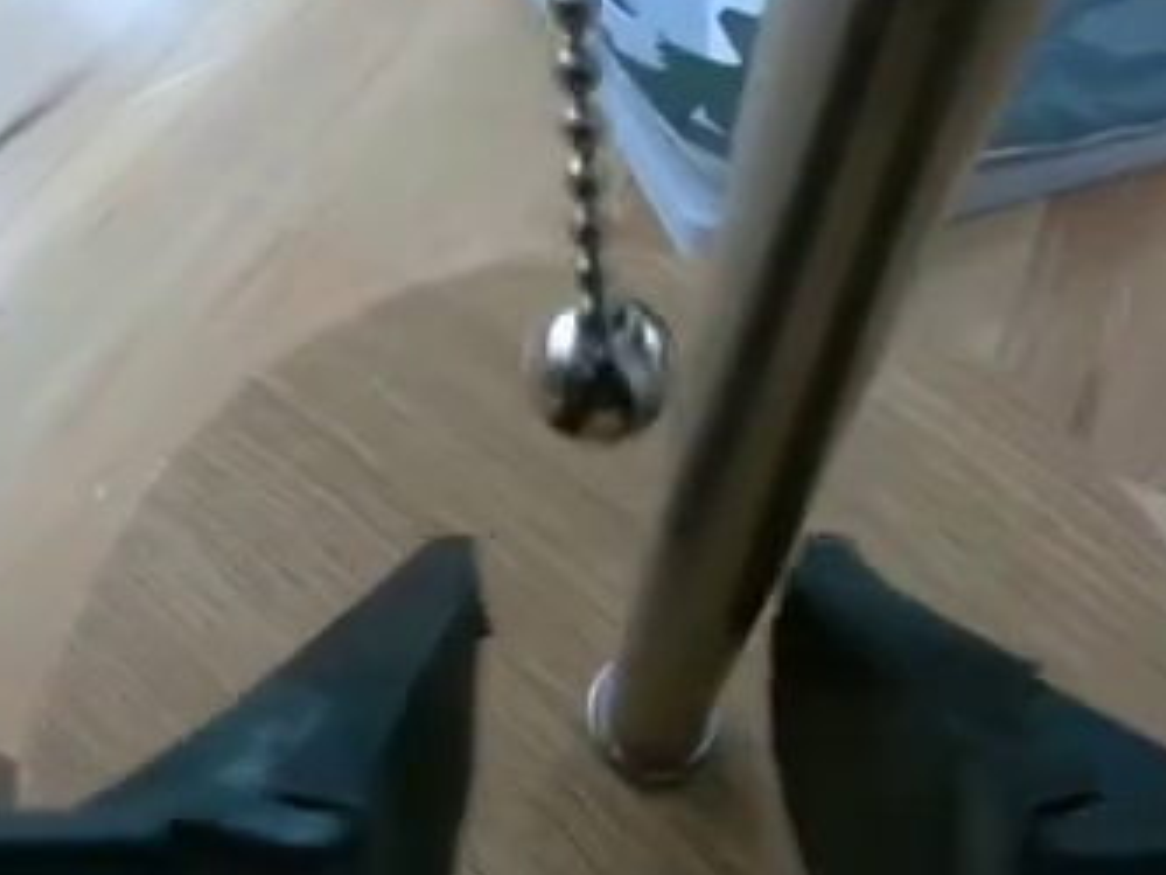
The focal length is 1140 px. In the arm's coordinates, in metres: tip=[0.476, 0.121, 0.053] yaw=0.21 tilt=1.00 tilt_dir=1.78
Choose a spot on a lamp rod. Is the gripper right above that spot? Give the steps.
Lamp rod: at (803, 246)
Going straight down, the gripper lands at: (630, 591)
Offset right in the image ~ 0.005 m
Offset up in the image ~ -0.007 m (measured parallel to the ground, though from here the point appears above the landing spot)
Image right, in the arm's axes = (cos(yaw), sin(yaw)) = (cos(0.21), sin(0.21)) = (0.978, 0.208)
Image up, in the arm's axes = (-sin(yaw), cos(yaw)) = (-0.208, 0.978)
Move = offset right * image right + offset up * image up = 0.005 * (0.978, 0.208) + (-0.007) * (-0.208, 0.978) = (0.006, -0.006) m
New position = tip + move = (0.476, 0.121) + (0.006, -0.006) = (0.482, 0.115) m
Length of the move = sqrt(0.006**2 + (-0.006)**2) = 0.008 m
Lined up (within 0.02 m)? 0.008 < 0.02, so yes
